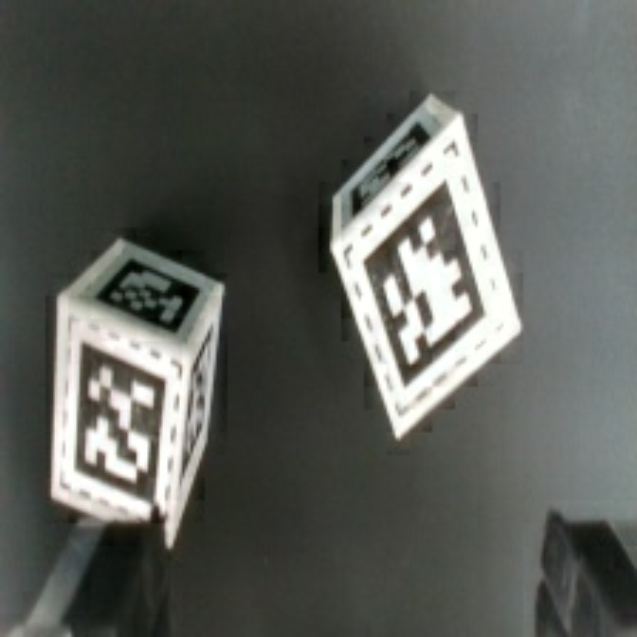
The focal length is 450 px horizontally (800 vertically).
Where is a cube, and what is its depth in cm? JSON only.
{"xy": [413, 245], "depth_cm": 9.7}
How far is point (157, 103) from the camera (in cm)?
12.4
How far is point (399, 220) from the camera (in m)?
0.096
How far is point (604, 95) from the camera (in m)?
0.119
